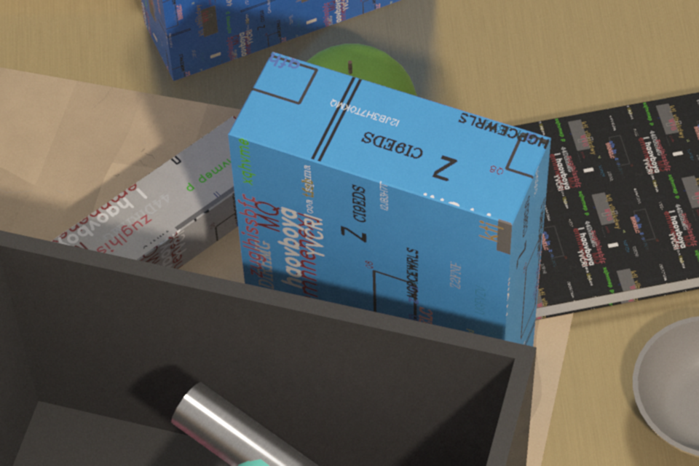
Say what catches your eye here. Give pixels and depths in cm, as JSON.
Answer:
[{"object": "box", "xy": [388, 202], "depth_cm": 120.3}]

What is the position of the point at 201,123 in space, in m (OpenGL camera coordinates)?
(-0.095, 0.070, -1.479)

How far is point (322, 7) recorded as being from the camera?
1504 millimetres

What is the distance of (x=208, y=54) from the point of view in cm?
149.2

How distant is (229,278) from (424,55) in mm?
211

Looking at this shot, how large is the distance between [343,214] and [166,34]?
28.2 cm

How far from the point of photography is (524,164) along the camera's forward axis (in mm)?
1195

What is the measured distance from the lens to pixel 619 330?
4.553 feet

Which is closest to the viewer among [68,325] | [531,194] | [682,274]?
[531,194]

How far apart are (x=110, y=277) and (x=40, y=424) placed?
170 millimetres

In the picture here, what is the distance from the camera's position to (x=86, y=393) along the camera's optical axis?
1340 millimetres

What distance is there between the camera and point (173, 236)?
138.7 centimetres

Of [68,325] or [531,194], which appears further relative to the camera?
[68,325]

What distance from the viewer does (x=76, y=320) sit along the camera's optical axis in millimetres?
1270

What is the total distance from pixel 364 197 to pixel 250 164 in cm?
6.6

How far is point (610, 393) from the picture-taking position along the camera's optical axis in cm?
136.4

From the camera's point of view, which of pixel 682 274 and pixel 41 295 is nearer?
pixel 41 295

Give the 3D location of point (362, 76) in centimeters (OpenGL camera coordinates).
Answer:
(0.8, 9.5, -140.2)
